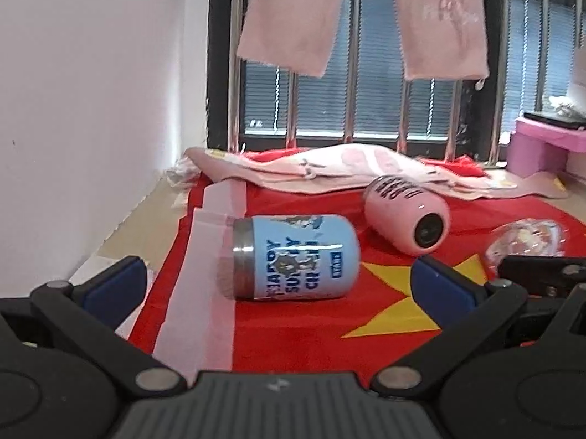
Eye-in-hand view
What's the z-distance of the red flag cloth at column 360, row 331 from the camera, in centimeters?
32.3
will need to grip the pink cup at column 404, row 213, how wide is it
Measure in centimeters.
7.4
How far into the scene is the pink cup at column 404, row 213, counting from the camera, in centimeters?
45.6
